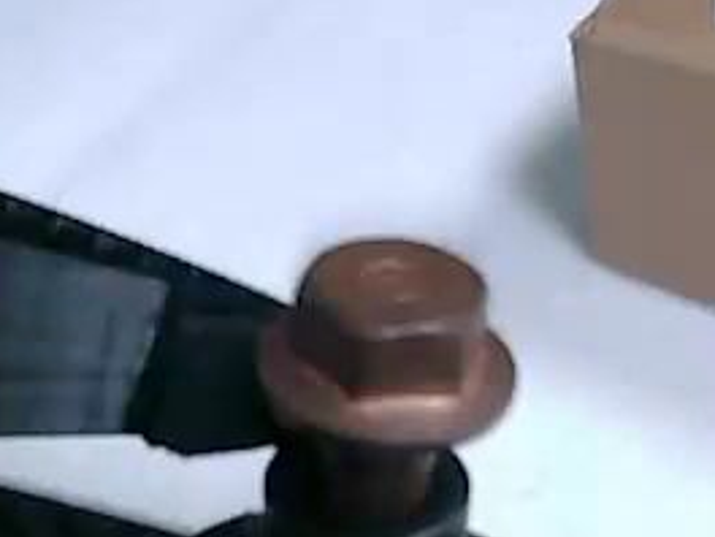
Depth-wise, of the point at (69,340) and the point at (597,120), the nearer is the point at (69,340).
Along the viewing axis, the point at (567,204) lies beyond the point at (288,508) by 21.1 cm.
Along the optical axis, the point at (570,340) is offset behind the point at (713,497) by 4.1 cm.
